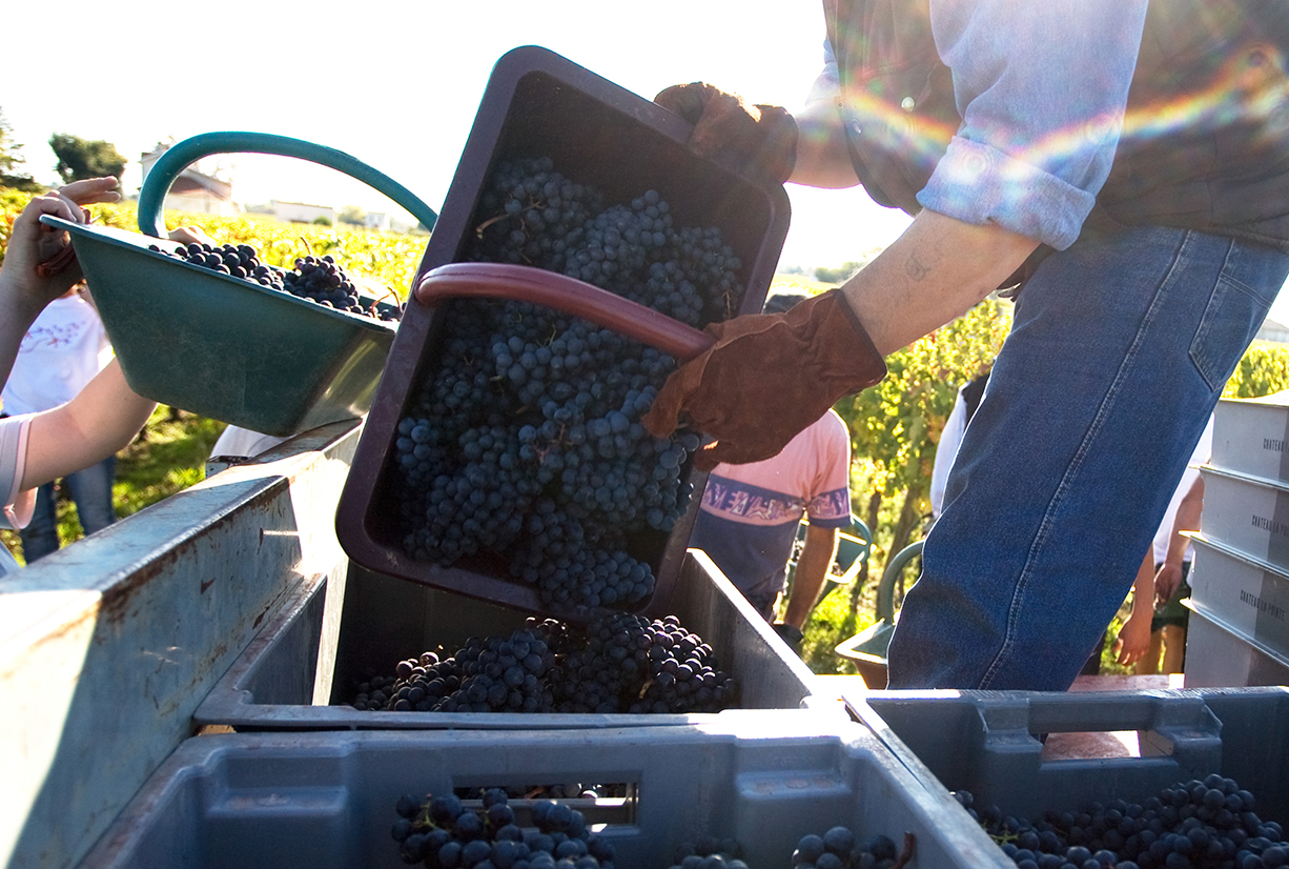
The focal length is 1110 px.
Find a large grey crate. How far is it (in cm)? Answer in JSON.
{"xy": [640, 828], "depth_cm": 57.0}
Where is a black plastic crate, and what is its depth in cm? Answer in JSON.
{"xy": [619, 170], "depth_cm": 83.5}
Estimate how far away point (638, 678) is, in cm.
75.3
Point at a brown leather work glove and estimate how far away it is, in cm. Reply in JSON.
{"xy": [768, 378], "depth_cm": 70.0}
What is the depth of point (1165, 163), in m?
0.754
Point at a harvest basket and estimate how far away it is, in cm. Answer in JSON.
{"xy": [232, 315], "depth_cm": 82.4}
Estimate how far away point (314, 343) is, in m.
0.855
